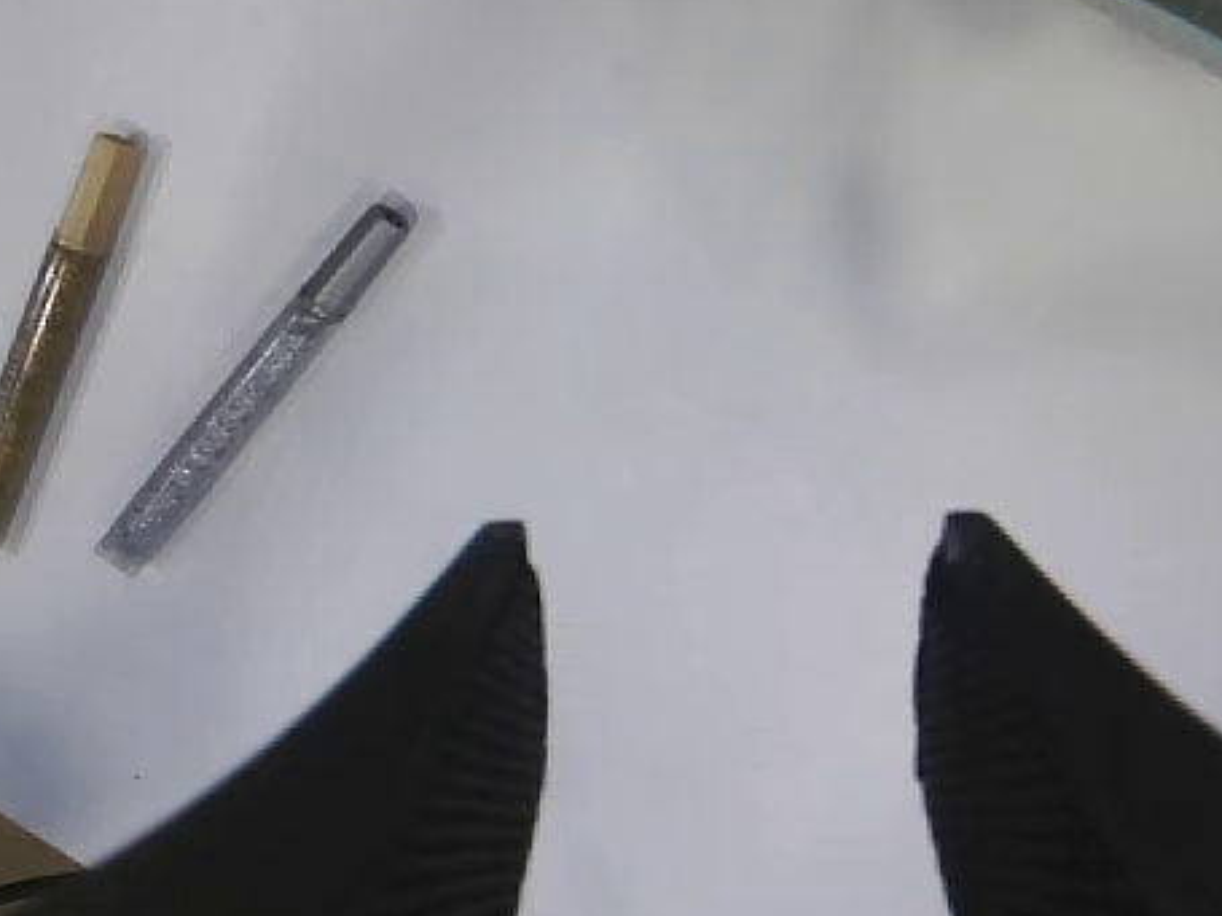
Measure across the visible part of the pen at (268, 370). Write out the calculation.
Real span ~ 13.2 cm
Edges: (116, 564), (400, 203)
Span in pixels = sqrt((400 - 116)**2 + (564 - 203)**2) = 459 px
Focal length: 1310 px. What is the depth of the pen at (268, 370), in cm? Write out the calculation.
Depth = focal length * real span / span in pixels = 1310 * 13.2 / 459 = 37.7 cm
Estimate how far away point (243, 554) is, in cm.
37.5
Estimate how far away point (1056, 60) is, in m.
0.317
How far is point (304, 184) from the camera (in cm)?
36.5
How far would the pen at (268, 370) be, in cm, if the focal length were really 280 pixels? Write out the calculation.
Depth = focal length * real span / span in pixels = 280 * 13.2 / 459 = 8.1 cm
